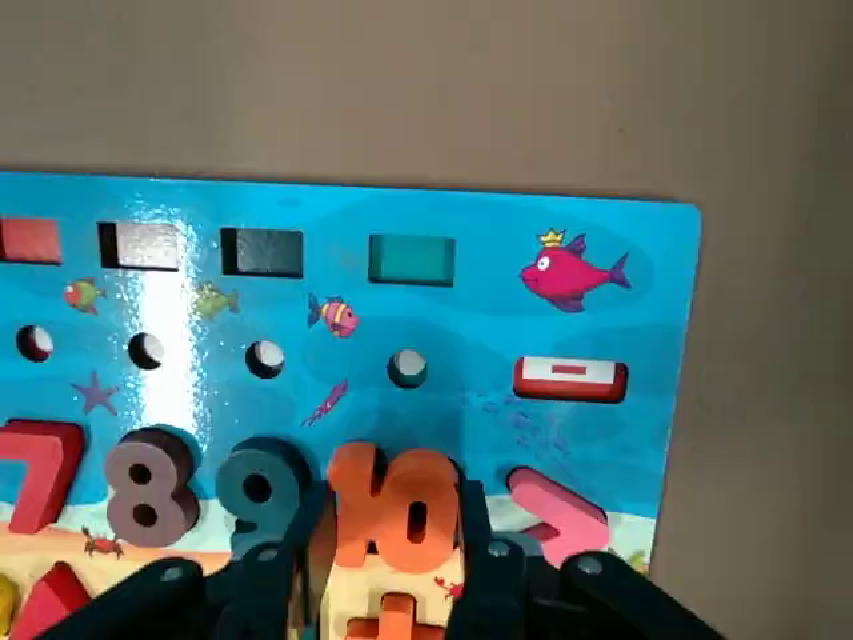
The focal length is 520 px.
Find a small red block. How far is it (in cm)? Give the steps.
Location: (28, 239)
Endpoints: (30, 219), (30, 262)
Size in the image = 262 - 219 = 43 px
Actual size: about 1.3 cm
Distance = focal length * actual size / size in the image = 520 * 1.3 / 43 = 15.7 cm
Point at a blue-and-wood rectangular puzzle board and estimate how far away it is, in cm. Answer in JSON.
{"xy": [472, 280], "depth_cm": 15.0}
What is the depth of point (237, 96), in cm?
14.7
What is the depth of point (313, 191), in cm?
14.9
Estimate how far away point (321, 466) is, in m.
0.166
